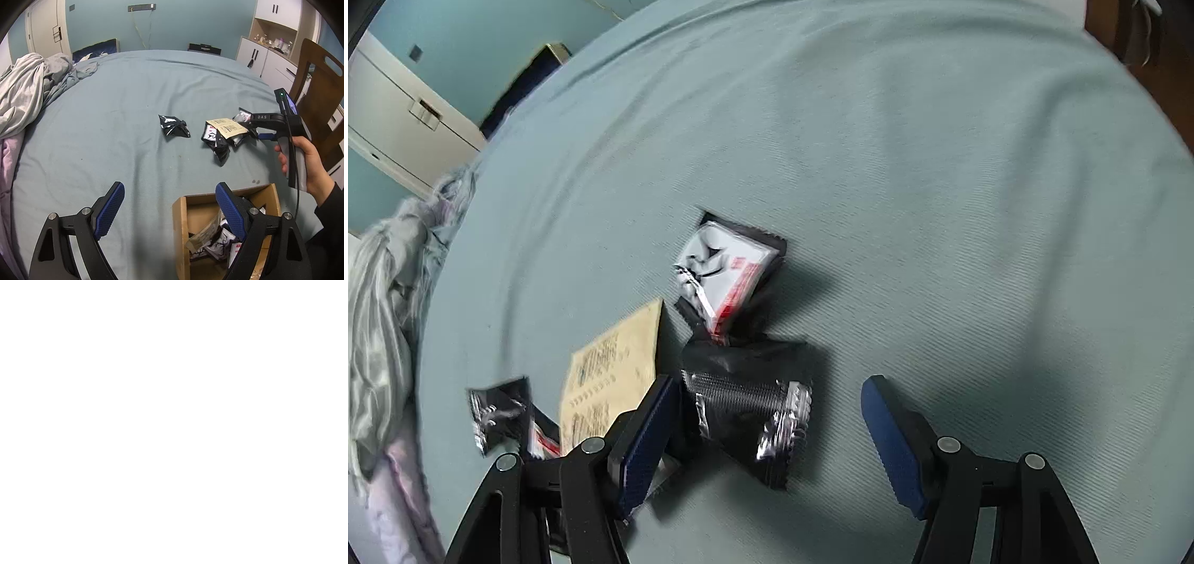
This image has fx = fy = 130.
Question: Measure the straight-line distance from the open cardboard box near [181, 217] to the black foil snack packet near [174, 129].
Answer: 19.2 centimetres

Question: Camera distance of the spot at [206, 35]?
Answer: 123.4 centimetres

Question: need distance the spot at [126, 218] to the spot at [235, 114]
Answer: 40.2 centimetres

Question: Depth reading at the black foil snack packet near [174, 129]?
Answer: 28.9 centimetres

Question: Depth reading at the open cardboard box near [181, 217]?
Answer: 14.1 centimetres

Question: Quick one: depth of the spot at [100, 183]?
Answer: 22.3 centimetres

